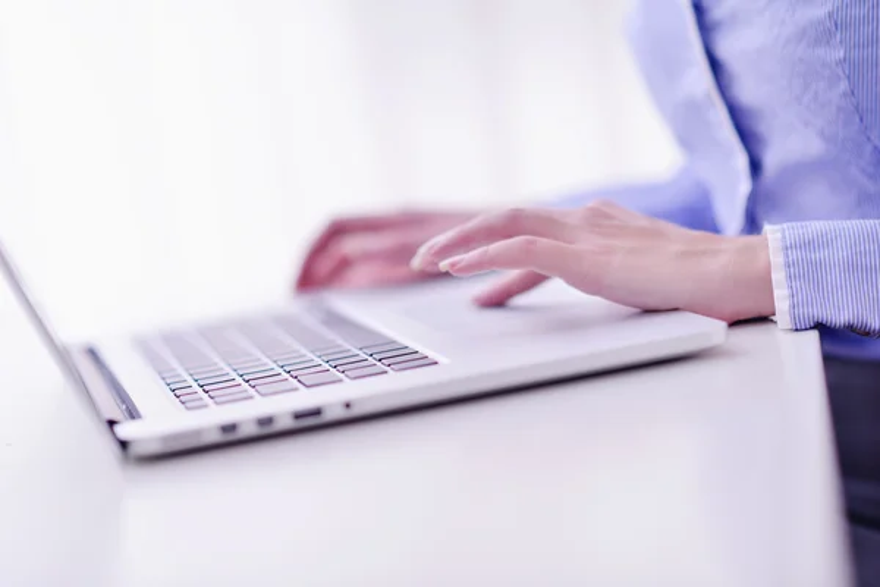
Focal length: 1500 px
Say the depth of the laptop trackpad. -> Its depth is about 69 cm.
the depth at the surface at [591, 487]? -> It's about 46 cm away.
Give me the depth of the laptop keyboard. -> The depth is 64 cm.
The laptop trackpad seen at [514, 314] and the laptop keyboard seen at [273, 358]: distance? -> approx 11 cm
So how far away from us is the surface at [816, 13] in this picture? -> I'd estimate 67 cm.
